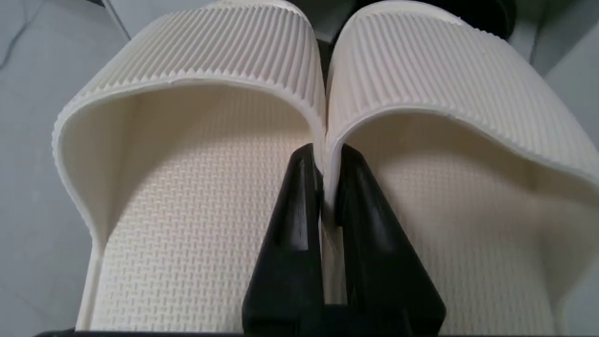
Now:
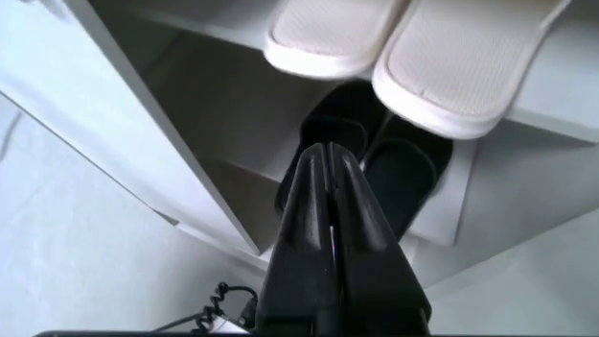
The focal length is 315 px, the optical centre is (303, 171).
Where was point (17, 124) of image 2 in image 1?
[25, 40]
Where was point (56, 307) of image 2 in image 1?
[63, 214]
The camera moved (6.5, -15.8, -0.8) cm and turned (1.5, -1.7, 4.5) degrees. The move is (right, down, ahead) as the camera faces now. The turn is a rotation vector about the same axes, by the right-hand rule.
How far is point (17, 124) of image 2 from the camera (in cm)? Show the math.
Match in image 1: (25, 40)
Lens distortion: small
With the camera's turn undone = (25, 40) rotated by (-1.5, 1.7, -4.5) degrees = (35, 74)
Parallax in y = 74 - 124 = -50 px
Pixels from centre = 74 - 171 = -97 px
Depth = (focal length × move down - pixels from centre × move ahead) / parallax = (315 × (-15.8) - (-97) × (-0.8)) / (-50) = (-4977 - 77.6) / (-50) = -5054.6 / (-50) = 101.1 cm
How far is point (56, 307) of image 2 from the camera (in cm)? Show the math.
Match in image 1: (63, 214)
Lens distortion: small
With the camera's turn undone = (63, 214) rotated by (-1.5, 1.7, -4.5) degrees = (81, 239)
Parallax in y = 239 - 307 = -68 px
Pixels from centre = 239 - 171 = 68 px
Depth = (focal length × move down - pixels from centre × move ahead) / parallax = (315 × (-15.8) - 68 × (-0.8)) / (-68) = (-4977 - (-54.4)) / (-68) = -4922.6 / (-68) = 72.4 cm
